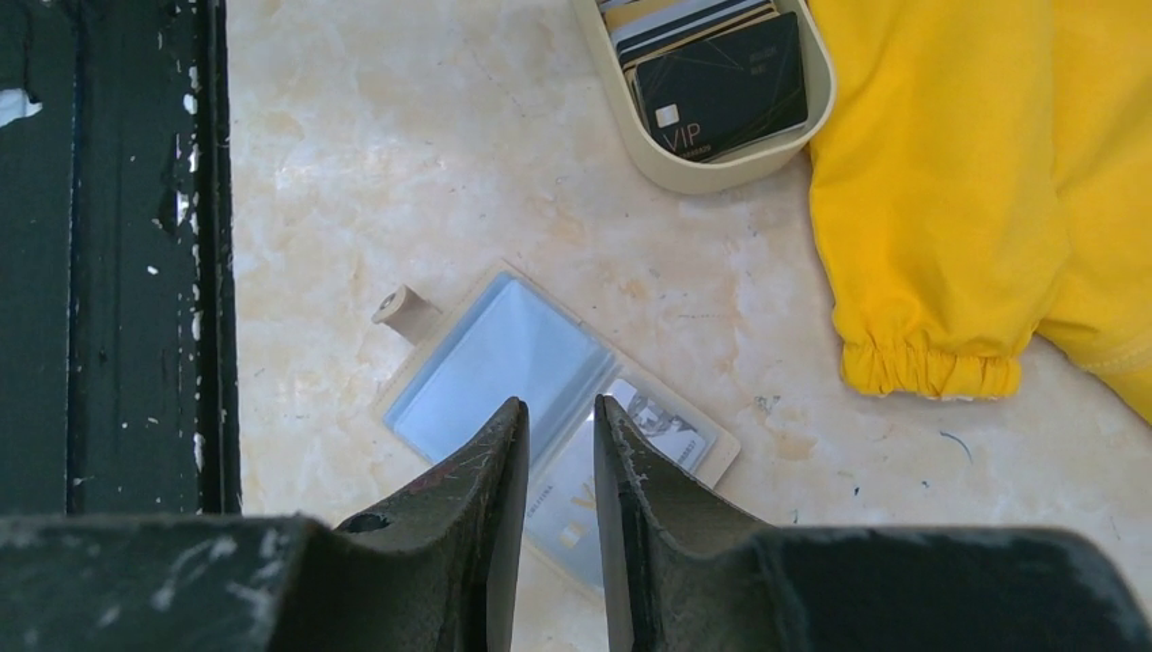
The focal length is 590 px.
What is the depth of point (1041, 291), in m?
0.265
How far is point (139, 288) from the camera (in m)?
0.303
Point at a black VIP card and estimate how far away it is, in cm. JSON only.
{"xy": [722, 98], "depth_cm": 29.1}
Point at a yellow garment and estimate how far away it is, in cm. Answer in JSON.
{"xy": [993, 91], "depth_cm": 25.8}
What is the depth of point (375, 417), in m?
0.296
